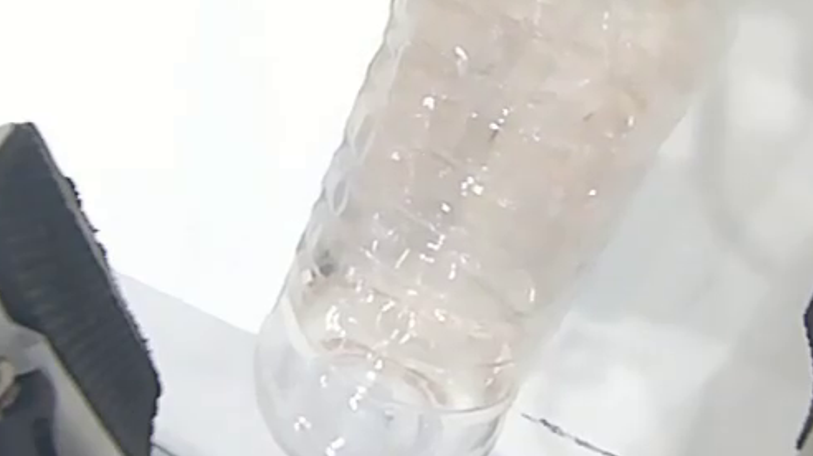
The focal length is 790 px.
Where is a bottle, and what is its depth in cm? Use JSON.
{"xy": [552, 17], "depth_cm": 15.2}
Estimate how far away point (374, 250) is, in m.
0.172
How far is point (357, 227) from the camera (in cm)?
17.1
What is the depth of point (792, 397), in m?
0.226
